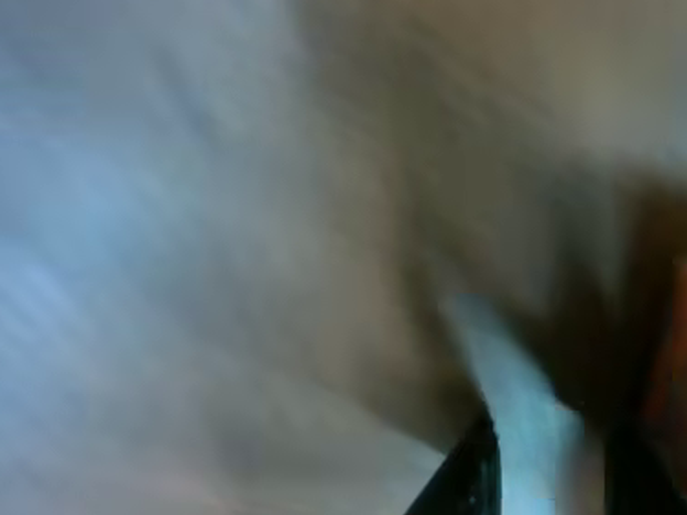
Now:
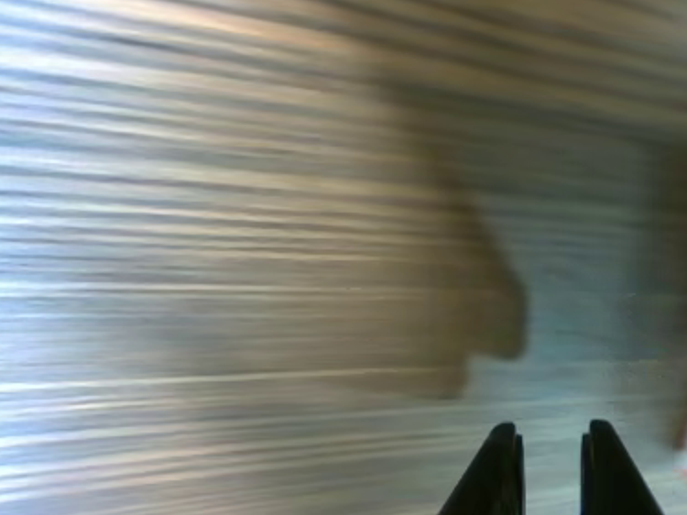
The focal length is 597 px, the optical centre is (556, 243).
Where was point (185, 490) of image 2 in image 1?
out of view
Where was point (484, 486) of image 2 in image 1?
on the gripper
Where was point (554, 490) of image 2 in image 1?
out of view
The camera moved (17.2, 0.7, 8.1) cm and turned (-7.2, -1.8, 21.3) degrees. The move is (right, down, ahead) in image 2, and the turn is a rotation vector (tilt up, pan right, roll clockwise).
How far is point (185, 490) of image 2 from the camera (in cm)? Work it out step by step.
Same point in image 1: out of view, so can't triangulate
Depth by eye ≈ 8.9 cm
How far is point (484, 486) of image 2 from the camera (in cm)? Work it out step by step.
Same point in image 1: it moves with the camera, so can't triangulate
Depth by eye ≈ 7.2 cm
